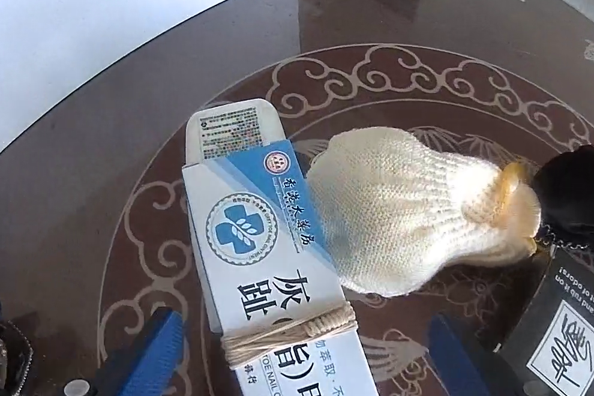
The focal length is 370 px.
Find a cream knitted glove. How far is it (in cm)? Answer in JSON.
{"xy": [402, 209], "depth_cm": 12.4}
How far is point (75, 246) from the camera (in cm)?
16.4
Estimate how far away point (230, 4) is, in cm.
25.4
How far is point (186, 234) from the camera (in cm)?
16.6
